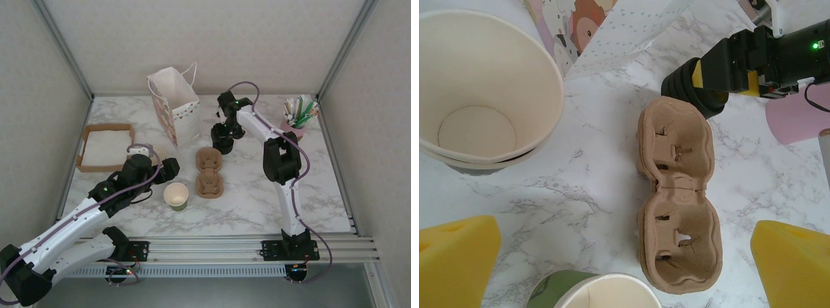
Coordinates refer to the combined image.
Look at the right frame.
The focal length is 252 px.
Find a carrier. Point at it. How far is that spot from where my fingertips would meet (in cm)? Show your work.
Where the fingertips would meet: at (626, 231), depth: about 9.5 cm
Carrier: at (675, 205), depth: about 28.3 cm
Ahead = object depth - fingertip depth = 28.3 - 9.5 = 18.8 cm
Right of the fingertips: about 5.8 cm
Down from the fingertips: about 3.0 cm
Total distance = sqrt(ahead^2 + right^2 + down^2) = sqrt(18.8^2 + 5.8^2 + 3.0^2) = 19.9 cm
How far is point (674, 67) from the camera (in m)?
0.412
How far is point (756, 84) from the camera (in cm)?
31.0
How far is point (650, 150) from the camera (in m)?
0.272
